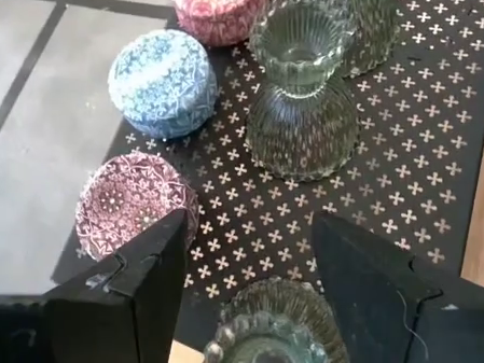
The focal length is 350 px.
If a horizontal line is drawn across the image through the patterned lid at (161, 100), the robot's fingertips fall below it.
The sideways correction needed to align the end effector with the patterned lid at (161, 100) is 5.1 cm left.
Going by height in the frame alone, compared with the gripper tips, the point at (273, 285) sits lower.
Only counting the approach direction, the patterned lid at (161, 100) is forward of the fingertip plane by 14.6 cm.
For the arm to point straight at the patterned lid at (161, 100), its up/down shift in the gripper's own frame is 2.1 cm up.
